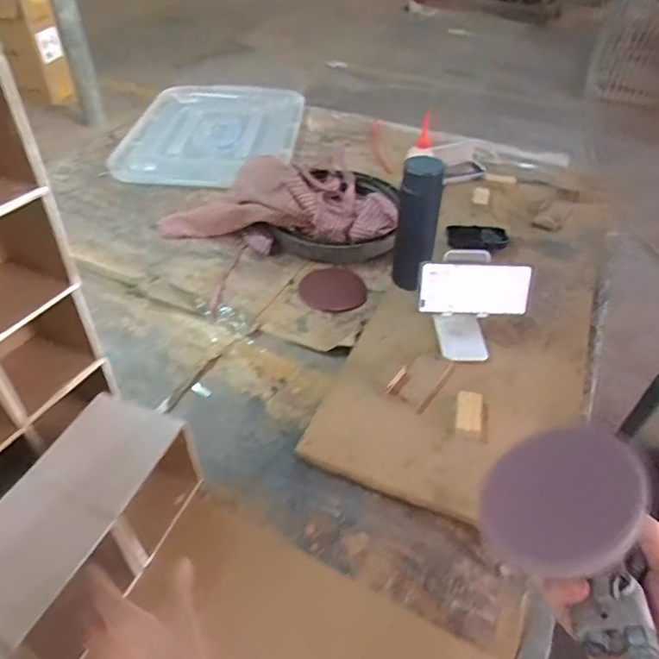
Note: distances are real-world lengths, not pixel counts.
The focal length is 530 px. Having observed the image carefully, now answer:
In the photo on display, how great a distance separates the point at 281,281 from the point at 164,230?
0.285 metres

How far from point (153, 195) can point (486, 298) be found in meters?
0.751

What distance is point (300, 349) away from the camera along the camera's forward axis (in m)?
0.796

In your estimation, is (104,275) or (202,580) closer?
(202,580)

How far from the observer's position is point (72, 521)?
18.31 inches

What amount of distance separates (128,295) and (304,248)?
0.322 m

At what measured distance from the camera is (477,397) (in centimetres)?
69.7

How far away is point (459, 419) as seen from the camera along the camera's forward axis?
2.193 feet

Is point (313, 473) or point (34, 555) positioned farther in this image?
point (313, 473)

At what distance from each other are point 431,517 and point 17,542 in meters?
0.409

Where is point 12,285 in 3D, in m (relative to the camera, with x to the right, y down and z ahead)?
(-0.352, -0.048, 0.582)

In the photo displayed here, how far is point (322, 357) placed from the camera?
2.566ft

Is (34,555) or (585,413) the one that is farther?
(585,413)

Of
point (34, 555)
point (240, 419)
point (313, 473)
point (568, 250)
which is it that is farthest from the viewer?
point (568, 250)

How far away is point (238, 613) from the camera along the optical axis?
0.561m

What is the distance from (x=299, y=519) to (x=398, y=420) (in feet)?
0.587

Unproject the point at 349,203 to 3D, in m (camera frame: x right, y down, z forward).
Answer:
(0.039, -0.244, 1.023)

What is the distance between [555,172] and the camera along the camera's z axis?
125.0 centimetres

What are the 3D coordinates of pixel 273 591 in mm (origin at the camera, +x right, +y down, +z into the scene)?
(-62, 285, 572)

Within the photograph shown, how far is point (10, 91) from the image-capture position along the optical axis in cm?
42.0

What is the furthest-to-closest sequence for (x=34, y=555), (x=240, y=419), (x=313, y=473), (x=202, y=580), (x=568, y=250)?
(x=568, y=250), (x=240, y=419), (x=313, y=473), (x=202, y=580), (x=34, y=555)

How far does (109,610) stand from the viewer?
0.405 m

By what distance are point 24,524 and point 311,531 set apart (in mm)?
282
